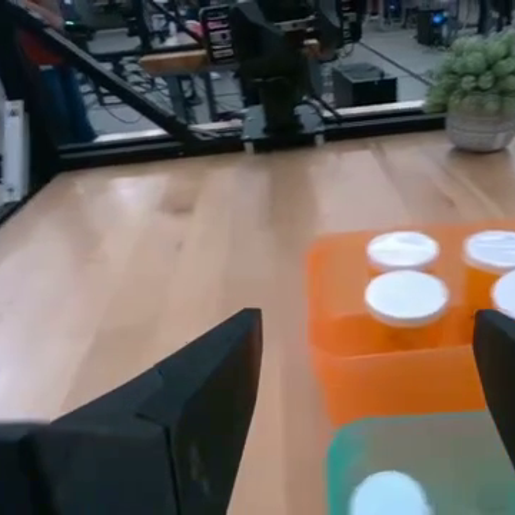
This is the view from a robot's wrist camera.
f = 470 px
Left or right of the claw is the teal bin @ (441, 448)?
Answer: Right
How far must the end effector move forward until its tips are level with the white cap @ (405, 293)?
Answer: 5.4 in
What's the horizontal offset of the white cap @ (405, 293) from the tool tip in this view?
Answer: 1.4 in to the right
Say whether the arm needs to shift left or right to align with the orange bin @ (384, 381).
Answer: Right
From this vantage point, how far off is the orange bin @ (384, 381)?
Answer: 8.8 in
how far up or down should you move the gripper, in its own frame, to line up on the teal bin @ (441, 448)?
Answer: 3.0 in down
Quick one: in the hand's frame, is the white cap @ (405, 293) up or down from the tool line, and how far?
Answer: 2.1 in down
